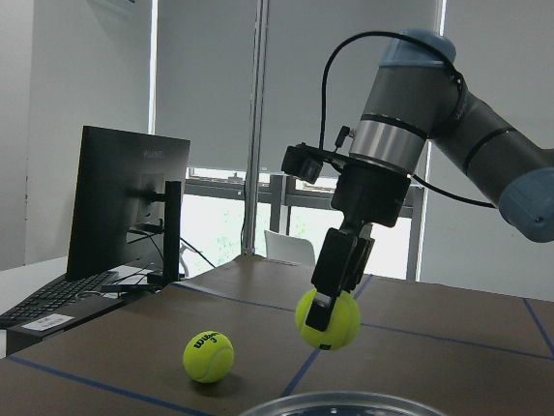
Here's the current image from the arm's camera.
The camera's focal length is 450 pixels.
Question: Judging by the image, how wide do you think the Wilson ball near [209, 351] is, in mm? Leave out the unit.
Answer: 67

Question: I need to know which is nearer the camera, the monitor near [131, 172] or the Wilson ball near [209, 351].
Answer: Wilson ball

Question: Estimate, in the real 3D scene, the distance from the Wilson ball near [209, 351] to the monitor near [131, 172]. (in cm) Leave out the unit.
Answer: 59.1

